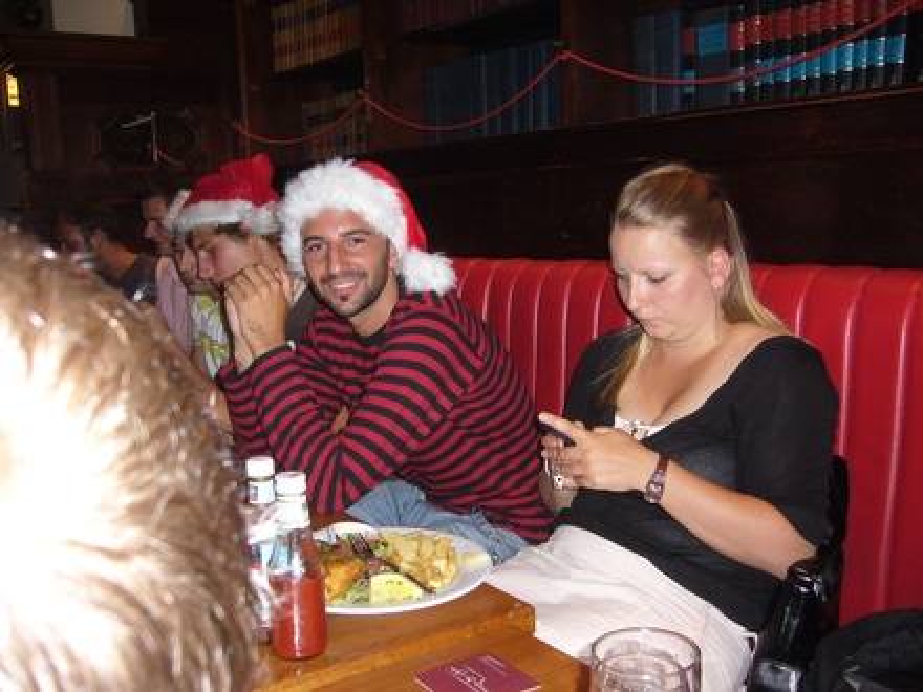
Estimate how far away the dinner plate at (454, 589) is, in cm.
119.3
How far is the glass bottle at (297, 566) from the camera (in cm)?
99.7
